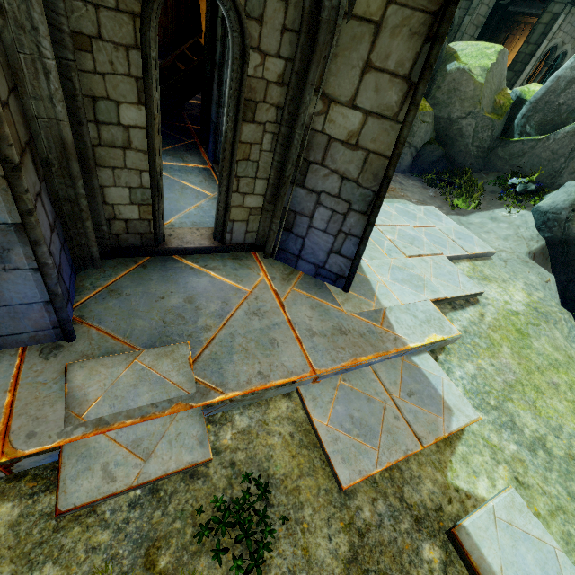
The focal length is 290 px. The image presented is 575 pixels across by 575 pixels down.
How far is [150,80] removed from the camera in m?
2.77

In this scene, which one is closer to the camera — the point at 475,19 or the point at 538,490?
the point at 538,490

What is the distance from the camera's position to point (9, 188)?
6.48 ft

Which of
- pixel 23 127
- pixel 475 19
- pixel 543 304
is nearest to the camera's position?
pixel 23 127

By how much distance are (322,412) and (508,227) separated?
28.9 feet

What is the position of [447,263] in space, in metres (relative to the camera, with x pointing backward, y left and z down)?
(-6.20, -3.46, -0.51)

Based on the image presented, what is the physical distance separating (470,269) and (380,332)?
404 cm

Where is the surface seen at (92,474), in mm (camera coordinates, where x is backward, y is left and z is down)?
(-2215, 1505, 1443)

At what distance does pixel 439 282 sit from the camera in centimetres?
555

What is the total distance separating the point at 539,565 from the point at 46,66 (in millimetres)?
5937

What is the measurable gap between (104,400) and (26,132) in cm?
232

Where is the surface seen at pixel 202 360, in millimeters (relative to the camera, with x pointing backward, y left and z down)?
(-3094, 914, 788)

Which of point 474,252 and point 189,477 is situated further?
point 474,252

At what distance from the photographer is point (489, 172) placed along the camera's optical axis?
1040 cm

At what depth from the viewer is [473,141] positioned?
33.4ft

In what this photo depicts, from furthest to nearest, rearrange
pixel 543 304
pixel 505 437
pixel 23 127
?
1. pixel 543 304
2. pixel 505 437
3. pixel 23 127

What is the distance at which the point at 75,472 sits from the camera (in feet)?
7.21

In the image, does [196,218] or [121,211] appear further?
[196,218]

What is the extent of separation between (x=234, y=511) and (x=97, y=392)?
1.58 m

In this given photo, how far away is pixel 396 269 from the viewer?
215 inches

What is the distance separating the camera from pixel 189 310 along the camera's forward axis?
3.53 m

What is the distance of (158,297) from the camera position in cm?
355

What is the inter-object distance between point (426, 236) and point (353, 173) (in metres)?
4.37
